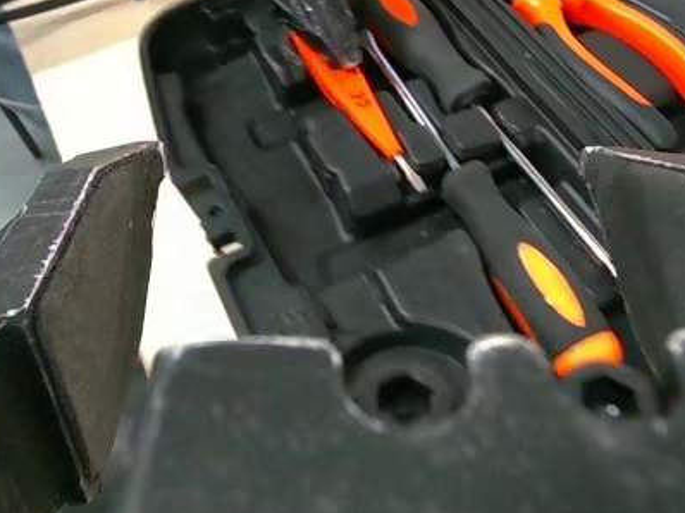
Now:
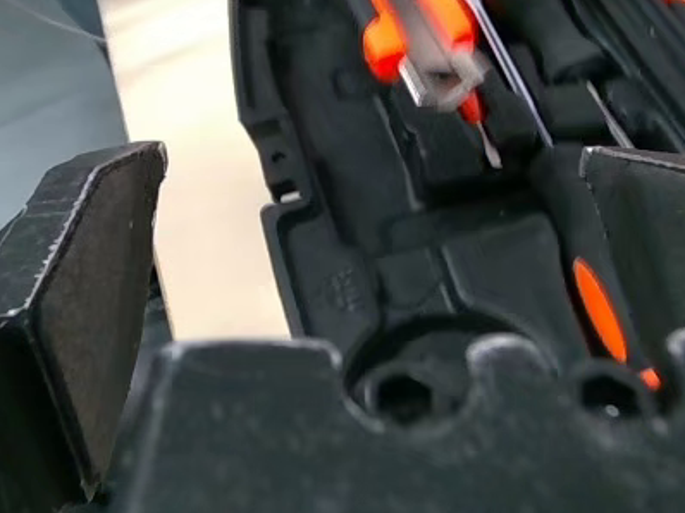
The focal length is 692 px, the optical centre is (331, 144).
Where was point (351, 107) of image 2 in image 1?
[273, 155]
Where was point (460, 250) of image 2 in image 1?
[394, 272]
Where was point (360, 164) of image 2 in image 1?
[289, 206]
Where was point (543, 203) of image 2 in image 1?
[459, 220]
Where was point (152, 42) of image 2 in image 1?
[68, 116]
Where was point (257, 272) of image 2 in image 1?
[208, 322]
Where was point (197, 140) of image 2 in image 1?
hidden
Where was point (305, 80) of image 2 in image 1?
[225, 134]
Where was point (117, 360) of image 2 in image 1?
on the gripper
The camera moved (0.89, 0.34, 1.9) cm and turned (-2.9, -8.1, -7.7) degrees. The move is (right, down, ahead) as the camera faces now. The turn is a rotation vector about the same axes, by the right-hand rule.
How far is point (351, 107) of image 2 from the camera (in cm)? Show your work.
Match in image 1: (273, 155)
Lens distortion: small
With the camera's turn undone = (273, 155) rotated by (2.9, 8.1, 7.7) degrees = (372, 119)
Disparity in x = 372 - 351 = 21 px
Pixels from centre = 372 - 331 = 41 px
Depth = (focal length * move right - pixels from centre * move ahead) / disparity = (692 * 0.89 - 41 * 1.9) / 21 = (615.88 - 77.9) / 21 = 537.98 / 21 = 25.6 cm
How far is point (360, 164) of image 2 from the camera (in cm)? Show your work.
Match in image 1: (289, 206)
Lens distortion: small
With the camera's turn undone = (289, 206) rotated by (2.9, 8.1, 7.7) degrees = (381, 171)
Disparity in x = 381 - 360 = 21 px
Pixels from centre = 381 - 331 = 50 px
Depth = (focal length * move right - pixels from centre * move ahead) / disparity = (692 * 0.89 - 50 * 1.9) / 21 = (615.88 - 95) / 21 = 520.88 / 21 = 24.8 cm
